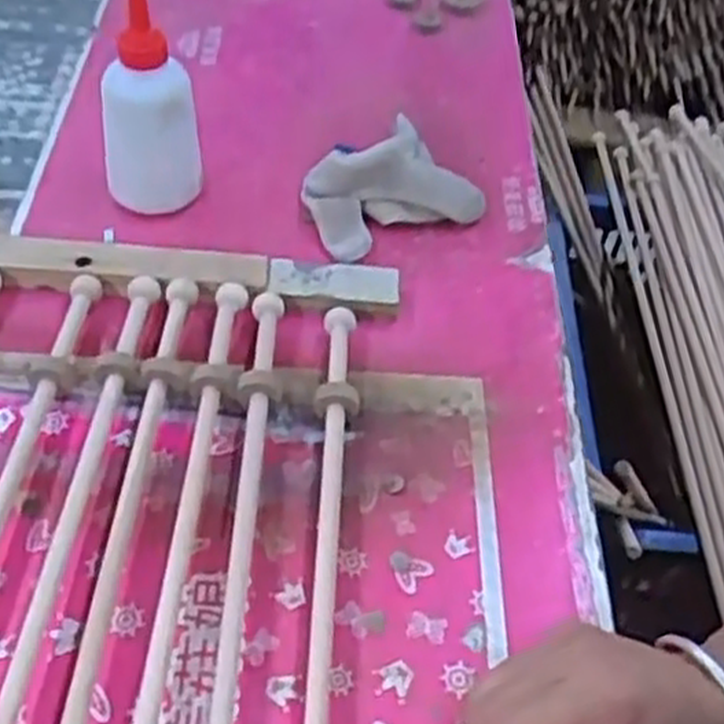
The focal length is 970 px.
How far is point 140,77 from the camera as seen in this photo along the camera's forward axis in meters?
0.583

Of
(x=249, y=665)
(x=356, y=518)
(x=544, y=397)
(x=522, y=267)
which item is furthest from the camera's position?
(x=522, y=267)

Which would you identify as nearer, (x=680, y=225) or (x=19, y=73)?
(x=19, y=73)

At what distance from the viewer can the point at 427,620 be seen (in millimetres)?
472

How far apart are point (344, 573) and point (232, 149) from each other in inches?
12.85

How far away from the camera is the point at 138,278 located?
576 mm

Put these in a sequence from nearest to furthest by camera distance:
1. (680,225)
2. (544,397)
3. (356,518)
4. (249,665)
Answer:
1. (249,665)
2. (356,518)
3. (544,397)
4. (680,225)

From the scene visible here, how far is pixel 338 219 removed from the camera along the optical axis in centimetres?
63.2

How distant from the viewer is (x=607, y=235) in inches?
42.94

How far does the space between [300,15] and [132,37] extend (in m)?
0.282

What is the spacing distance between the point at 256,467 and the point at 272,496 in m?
0.022

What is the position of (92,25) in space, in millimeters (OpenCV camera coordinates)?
(-223, -279, 796)

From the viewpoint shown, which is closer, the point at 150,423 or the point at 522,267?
the point at 150,423

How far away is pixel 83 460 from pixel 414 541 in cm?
17.7

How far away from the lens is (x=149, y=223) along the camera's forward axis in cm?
63.6

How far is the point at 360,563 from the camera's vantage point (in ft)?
1.603

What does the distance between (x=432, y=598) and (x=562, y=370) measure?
17.4 centimetres

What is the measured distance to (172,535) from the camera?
0.496 metres

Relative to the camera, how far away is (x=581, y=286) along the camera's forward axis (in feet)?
3.532

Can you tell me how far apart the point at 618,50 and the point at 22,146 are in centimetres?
116.1

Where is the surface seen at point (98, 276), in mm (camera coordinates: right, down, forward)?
(-159, -51, 582)

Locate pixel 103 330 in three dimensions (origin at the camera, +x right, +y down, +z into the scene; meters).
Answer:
(-0.157, -0.019, 0.588)

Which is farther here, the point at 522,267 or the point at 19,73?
the point at 19,73
